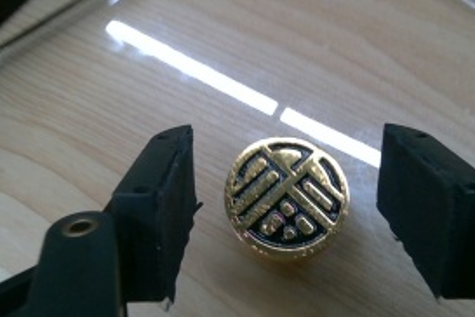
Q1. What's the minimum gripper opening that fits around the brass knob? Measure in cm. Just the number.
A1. 3.8

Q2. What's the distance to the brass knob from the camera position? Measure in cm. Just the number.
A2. 11.8

